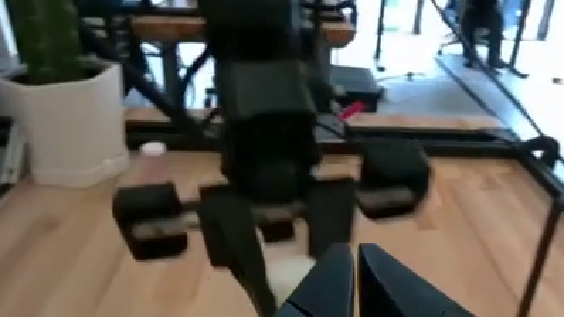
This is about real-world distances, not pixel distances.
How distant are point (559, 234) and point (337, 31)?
1289 mm

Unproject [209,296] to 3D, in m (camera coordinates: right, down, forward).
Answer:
(-0.069, 0.132, 0.441)

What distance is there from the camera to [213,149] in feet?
2.41

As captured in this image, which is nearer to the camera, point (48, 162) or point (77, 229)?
point (77, 229)

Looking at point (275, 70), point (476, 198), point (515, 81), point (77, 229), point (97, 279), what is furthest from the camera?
point (515, 81)

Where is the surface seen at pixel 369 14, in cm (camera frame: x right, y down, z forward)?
(86.1, -140.2, 458.0)

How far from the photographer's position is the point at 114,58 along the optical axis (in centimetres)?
68.2

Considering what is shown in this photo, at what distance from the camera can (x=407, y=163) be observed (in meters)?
0.27

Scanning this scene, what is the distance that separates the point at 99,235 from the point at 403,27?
4605 millimetres

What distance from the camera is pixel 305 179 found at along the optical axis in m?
0.27

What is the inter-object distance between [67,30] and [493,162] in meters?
0.63

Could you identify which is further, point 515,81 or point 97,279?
point 515,81

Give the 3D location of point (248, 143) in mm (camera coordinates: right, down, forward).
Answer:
(-18, -8, 267)

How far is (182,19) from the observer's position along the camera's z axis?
1715 mm

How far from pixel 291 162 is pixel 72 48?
46.4cm

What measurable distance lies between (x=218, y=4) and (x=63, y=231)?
0.39 metres

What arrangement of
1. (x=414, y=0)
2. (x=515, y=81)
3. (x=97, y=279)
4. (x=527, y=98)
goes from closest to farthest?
(x=97, y=279) < (x=527, y=98) < (x=515, y=81) < (x=414, y=0)

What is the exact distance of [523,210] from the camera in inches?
22.84

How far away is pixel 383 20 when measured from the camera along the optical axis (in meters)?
4.51

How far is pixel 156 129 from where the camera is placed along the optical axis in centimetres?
77.0

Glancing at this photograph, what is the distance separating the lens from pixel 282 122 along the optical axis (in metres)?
0.26

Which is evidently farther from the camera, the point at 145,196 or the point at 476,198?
the point at 476,198

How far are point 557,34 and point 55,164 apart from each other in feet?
16.19
